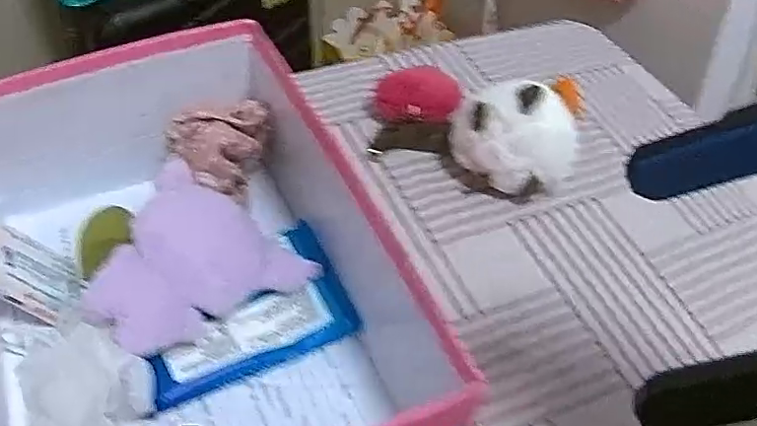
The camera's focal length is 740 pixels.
### Would the purple plush be right of centre in a horizontally flipped copy of this image?
yes

### If a box is put right beside the red pompom on its left-hand side in the picture, is it horizontally closer to the purple plush than the red pompom is?
yes

### Suppose the gripper picks items starting from the bottom of the frame and working up. Which of the purple plush or the red pompom does it pick second?
the red pompom

### For someone standing in front of the camera and facing it, is the white fluffy puff to their left or right?
left

